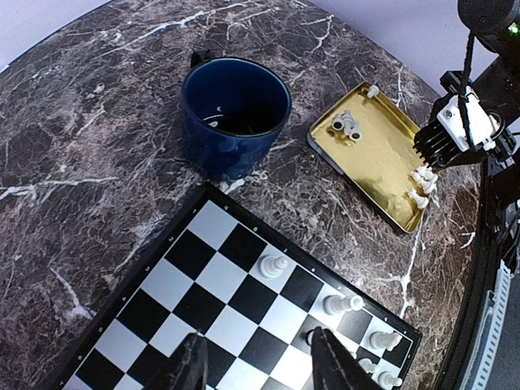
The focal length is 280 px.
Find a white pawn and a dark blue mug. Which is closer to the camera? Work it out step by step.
White pawn: pixel (273, 266), depth ≈ 22.5 cm
Dark blue mug: pixel (236, 101), depth ≈ 26.9 cm
Compare the depths: 22.5 < 26.9
Closer: white pawn
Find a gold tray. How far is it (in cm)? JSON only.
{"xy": [379, 162], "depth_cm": 32.9}
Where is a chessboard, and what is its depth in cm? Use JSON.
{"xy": [199, 280], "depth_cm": 21.4}
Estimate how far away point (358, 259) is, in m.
0.27
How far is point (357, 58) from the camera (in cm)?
42.2
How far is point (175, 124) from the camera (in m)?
0.28
